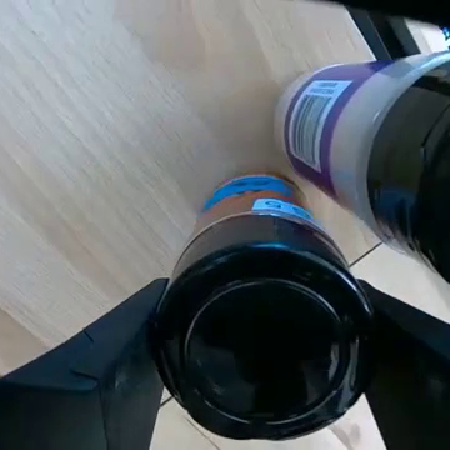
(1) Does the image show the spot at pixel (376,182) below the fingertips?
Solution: no
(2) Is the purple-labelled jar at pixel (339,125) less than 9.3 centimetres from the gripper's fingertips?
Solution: yes
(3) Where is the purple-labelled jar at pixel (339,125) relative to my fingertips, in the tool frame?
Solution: right 2.0 centimetres, then up 4.4 centimetres, then forward 0.7 centimetres
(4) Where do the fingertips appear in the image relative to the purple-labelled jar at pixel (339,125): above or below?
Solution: below
